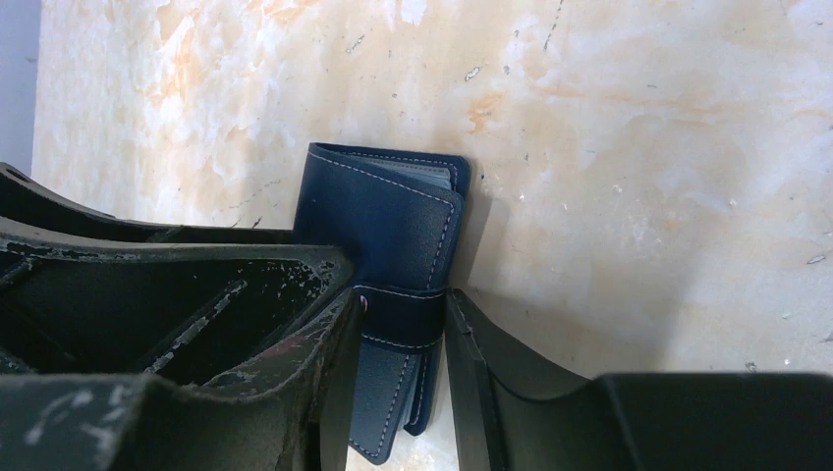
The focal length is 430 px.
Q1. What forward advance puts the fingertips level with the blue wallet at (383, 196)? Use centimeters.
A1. 2.7 centimeters.

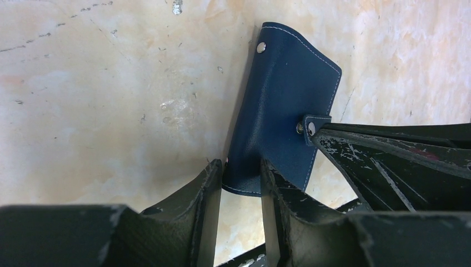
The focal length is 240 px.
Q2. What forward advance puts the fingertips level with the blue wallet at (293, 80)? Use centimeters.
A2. 4.6 centimeters.

